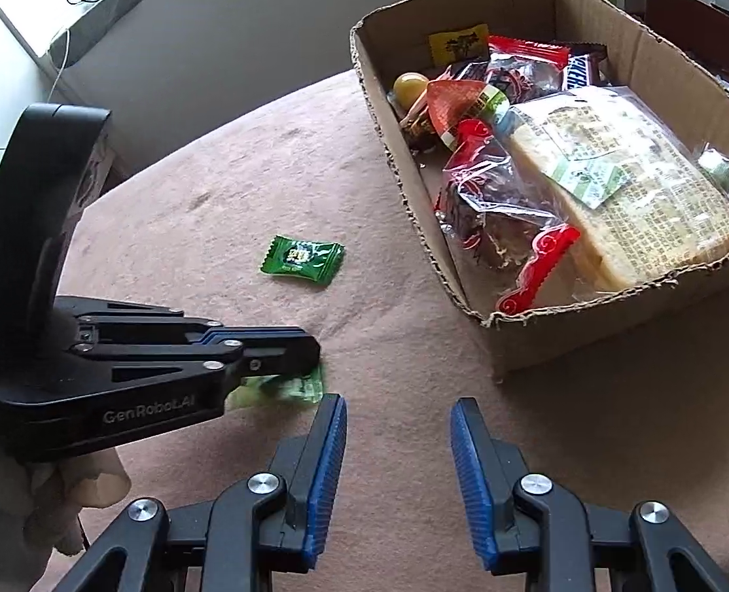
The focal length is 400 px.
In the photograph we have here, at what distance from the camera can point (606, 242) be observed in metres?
0.135

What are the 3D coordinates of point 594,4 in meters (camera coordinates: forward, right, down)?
(0.192, 0.155, -0.207)

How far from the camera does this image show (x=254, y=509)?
0.231ft

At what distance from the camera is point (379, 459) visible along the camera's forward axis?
0.543 ft

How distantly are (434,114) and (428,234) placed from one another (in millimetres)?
93

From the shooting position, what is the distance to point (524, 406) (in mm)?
155

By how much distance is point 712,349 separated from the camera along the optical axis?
0.430 feet

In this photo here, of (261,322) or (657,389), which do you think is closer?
(657,389)

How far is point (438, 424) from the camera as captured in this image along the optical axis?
0.165m

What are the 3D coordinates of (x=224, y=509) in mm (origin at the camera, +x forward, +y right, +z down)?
(69, -29, 42)

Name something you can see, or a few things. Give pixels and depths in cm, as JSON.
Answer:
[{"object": "green candy", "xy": [294, 386], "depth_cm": 19.4}]

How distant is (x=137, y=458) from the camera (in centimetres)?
20.8

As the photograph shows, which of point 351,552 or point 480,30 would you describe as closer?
point 351,552

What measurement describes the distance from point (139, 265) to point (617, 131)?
0.339 metres

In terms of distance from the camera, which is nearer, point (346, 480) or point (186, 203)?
point (346, 480)

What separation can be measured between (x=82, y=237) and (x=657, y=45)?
1.740 feet

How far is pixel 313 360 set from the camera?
194 millimetres

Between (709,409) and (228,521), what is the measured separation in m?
0.183
